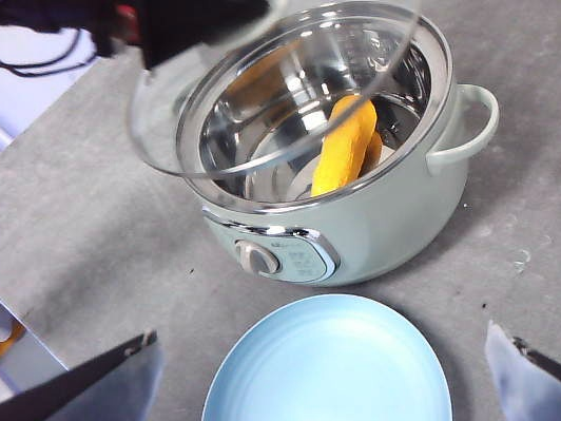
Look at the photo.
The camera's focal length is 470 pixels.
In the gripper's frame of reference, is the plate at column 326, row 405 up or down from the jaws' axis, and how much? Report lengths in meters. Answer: down by 0.183 m
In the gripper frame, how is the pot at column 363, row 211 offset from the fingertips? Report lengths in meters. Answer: right by 0.025 m, down by 0.024 m, forward by 0.212 m
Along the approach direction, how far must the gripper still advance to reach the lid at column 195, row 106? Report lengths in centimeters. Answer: 33.8 cm
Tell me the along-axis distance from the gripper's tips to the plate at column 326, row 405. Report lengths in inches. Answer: 7.8 in
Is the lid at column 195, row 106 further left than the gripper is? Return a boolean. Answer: true
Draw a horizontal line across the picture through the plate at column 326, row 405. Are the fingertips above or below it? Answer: above
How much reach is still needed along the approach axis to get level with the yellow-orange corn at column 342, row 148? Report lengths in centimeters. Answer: 30.5 cm
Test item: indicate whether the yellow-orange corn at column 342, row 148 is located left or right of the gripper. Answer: right
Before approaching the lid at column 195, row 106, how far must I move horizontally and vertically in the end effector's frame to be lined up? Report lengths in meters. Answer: left by 0.121 m, up by 0.039 m
